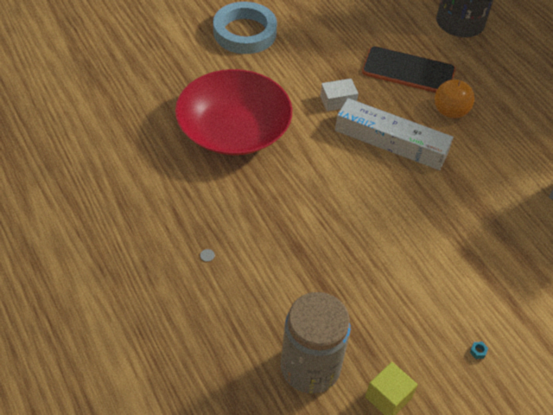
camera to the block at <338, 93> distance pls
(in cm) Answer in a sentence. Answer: The range from the camera to the block at <338, 93> is 127cm.
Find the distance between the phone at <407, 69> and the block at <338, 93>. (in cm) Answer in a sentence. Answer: The direct distance between the phone at <407, 69> and the block at <338, 93> works out to 15cm.
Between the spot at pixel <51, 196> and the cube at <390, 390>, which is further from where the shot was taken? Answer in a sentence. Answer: Between the cube at <390, 390> and the spot at pixel <51, 196>, the object deeper in the scene is the spot at pixel <51, 196>.
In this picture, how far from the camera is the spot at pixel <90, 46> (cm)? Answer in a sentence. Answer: The range from the camera to the spot at pixel <90, 46> is 136cm.
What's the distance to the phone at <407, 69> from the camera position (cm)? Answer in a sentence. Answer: The image puts the phone at <407, 69> at a depth of 134cm.
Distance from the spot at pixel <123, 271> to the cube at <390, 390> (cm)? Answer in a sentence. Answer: The actual distance between the cube at <390, 390> and the spot at pixel <123, 271> is close to 39cm.
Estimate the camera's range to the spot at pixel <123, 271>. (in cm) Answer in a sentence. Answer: As far as I can tell, the spot at pixel <123, 271> is 108cm from the camera.
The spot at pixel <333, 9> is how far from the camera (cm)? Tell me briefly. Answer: The spot at pixel <333, 9> is at a depth of 144cm.
